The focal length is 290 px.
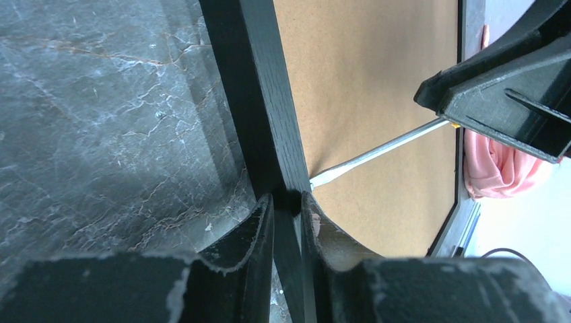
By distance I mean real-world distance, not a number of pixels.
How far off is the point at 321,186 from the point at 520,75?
12.5 cm

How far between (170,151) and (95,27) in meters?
0.05

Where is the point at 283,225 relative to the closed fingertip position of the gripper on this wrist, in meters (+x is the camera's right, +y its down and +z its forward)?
(-0.002, 0.014, 0.002)

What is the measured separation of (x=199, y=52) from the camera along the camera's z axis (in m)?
0.12

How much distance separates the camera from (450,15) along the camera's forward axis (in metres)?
0.37

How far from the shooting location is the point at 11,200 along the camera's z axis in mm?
86

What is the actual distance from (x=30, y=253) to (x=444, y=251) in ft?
1.50

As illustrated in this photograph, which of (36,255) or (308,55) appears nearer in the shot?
(36,255)

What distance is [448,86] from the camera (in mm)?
161

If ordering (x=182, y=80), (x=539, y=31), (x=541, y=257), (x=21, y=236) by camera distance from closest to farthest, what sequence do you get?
(x=21, y=236) → (x=182, y=80) → (x=539, y=31) → (x=541, y=257)

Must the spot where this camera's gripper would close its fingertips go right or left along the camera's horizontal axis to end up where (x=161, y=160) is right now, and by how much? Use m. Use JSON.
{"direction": "left", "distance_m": 0.051}

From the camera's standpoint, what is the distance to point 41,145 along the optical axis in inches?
3.53

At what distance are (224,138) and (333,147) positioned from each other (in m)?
0.08

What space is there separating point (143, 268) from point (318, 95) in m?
0.15

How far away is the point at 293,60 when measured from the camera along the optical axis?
154 mm

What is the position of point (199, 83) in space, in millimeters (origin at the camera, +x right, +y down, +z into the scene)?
(-39, -35, 127)

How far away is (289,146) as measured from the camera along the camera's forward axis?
0.14m

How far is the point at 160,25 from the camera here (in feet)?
0.37

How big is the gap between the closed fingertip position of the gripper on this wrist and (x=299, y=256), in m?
0.03

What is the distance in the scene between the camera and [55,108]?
0.09 metres

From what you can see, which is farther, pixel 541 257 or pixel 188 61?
pixel 541 257

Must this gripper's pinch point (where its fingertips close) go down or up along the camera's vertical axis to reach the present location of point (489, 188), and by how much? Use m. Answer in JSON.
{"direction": "down", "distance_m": 0.026}

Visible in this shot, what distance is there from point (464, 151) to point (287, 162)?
483mm

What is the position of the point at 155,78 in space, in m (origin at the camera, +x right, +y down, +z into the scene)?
(-0.052, -0.033, 0.113)

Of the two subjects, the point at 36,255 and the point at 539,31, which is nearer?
the point at 36,255

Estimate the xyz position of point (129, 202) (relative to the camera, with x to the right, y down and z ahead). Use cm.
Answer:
(-6.1, 1.5, 11.1)

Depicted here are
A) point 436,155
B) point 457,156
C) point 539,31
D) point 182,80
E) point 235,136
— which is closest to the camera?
point 182,80
